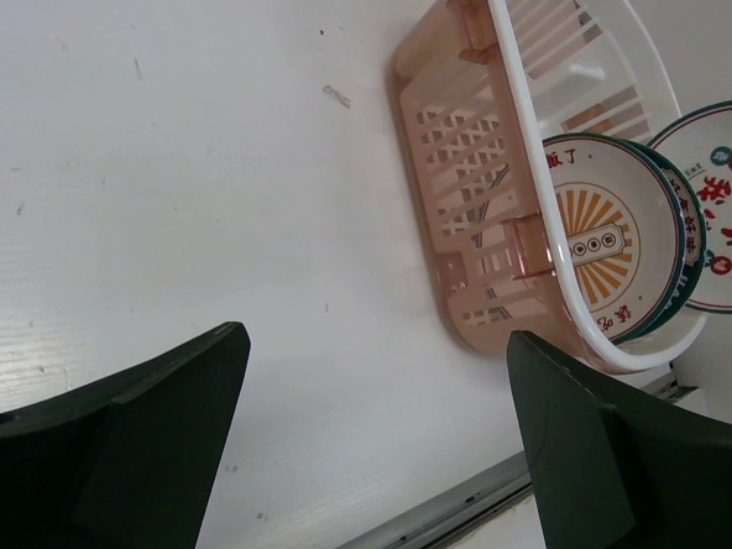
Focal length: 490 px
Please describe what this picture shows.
The picture shows two dark gripper fingers above a scuffed white surface, with a pinkish and white plastic basket holding round, decorated dishes at the upper right.

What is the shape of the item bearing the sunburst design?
The item bearing the sunburst design is round.

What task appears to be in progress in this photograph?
Handling dishes in a rack

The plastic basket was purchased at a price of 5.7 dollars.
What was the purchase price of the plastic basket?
The purchase price of the plastic basket was 5.7 dollars.

Determine the axial distance between the fingertips and the rack at (469, 166). Report lengths in centimetres. Number only.
25.6

